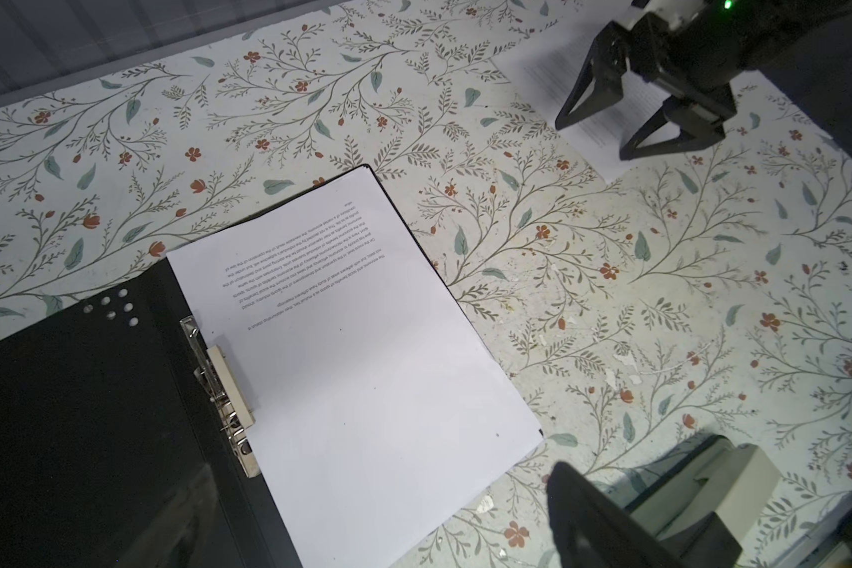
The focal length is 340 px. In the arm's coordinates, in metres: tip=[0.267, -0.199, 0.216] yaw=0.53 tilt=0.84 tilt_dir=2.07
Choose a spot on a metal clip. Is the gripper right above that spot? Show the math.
Metal clip: at (226, 390)
Where the gripper would land: (368, 450)
Offset right in the picture ≈ -0.113 m
Offset up in the picture ≈ 0.043 m
Picture right, in the arm's axes = (cos(yaw), sin(yaw)) = (cos(0.53), sin(0.53)) = (0.863, 0.506)
Picture up, in the arm's axes = (-sin(yaw), cos(yaw)) = (-0.506, 0.863)
Move = offset right × picture right + offset up × picture up = -0.113 × (0.863, 0.506) + 0.043 × (-0.506, 0.863) = (-0.119, -0.020) m
New position = tip + move = (0.267, -0.199) + (-0.119, -0.020) = (0.148, -0.219) m
Length of the move = √((-0.119)² + (-0.020)²) = 0.121 m
Lined up (within 0.02 m)? 0.121 ≥ 0.02, so no
